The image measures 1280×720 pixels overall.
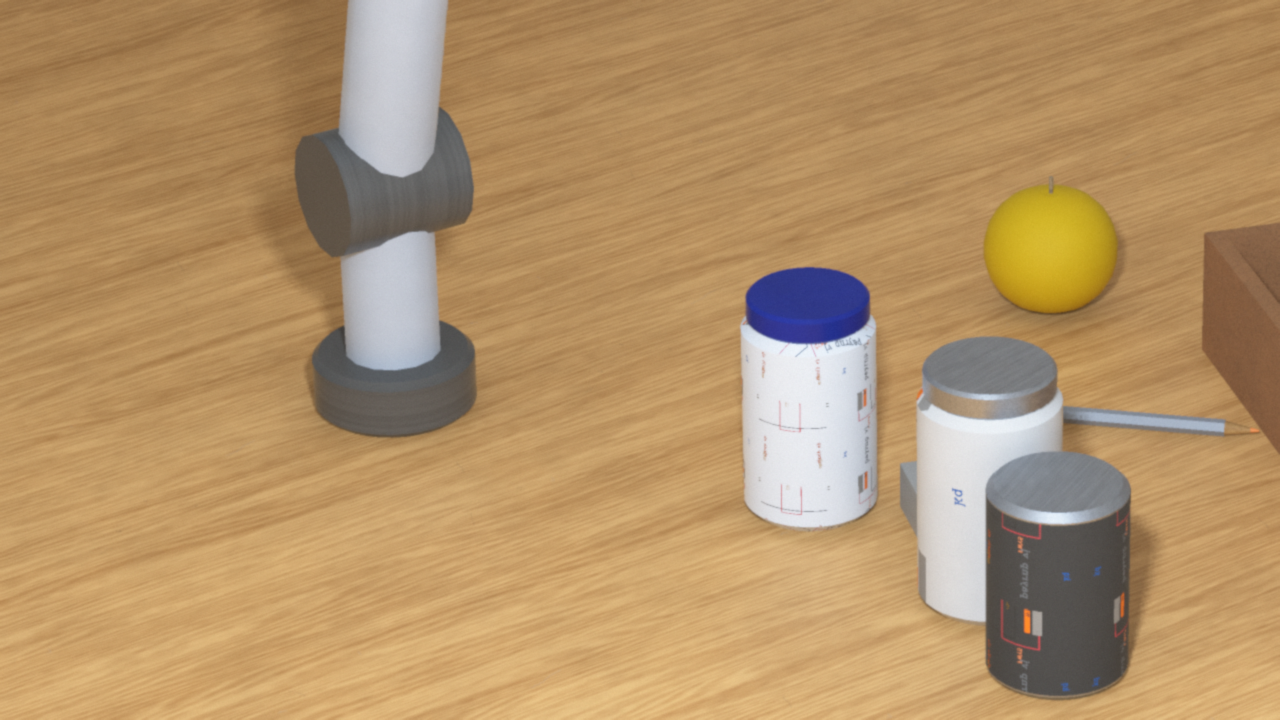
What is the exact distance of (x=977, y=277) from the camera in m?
3.220

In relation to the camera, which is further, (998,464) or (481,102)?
(481,102)

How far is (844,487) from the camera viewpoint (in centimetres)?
293.6

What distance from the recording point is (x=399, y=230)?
301.4 centimetres

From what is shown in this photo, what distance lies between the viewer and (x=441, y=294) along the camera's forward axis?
3.220 meters

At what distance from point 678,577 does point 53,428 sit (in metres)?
0.402

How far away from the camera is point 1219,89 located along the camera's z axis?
344.9cm

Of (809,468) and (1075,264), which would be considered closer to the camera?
(809,468)

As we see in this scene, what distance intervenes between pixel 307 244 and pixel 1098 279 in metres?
0.489

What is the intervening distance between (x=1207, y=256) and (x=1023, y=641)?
1.327 ft

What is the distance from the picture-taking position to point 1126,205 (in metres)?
3.302

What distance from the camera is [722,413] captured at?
10.089ft

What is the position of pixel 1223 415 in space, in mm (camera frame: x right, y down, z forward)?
(329, 31, 3056)

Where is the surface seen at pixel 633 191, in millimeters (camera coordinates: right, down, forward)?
(-4, -104, 3339)

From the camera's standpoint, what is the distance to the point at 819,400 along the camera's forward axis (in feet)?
9.535

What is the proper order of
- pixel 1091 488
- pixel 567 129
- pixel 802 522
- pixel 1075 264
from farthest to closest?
1. pixel 567 129
2. pixel 1075 264
3. pixel 802 522
4. pixel 1091 488

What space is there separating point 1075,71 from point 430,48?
66.0 cm
